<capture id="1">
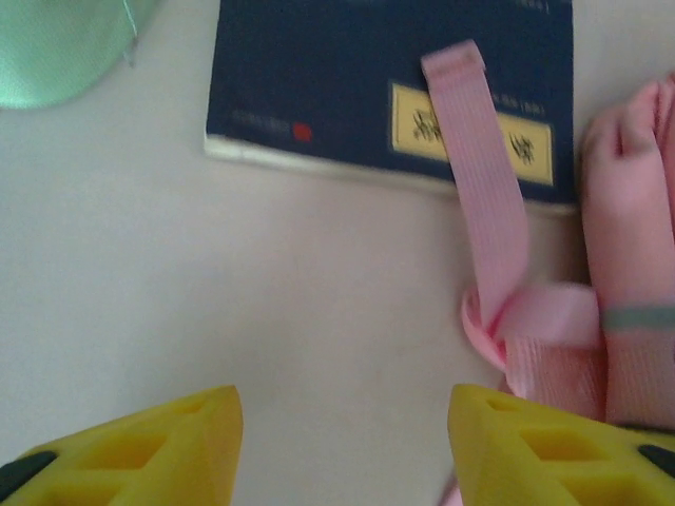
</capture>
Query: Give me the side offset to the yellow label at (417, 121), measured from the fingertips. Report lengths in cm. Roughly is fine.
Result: 3cm to the right
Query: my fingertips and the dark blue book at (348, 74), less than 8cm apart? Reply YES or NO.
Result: NO
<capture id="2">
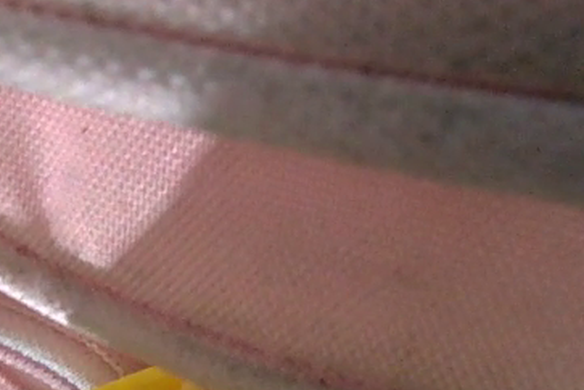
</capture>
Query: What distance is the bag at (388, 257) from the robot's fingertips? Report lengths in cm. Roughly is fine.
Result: 5cm
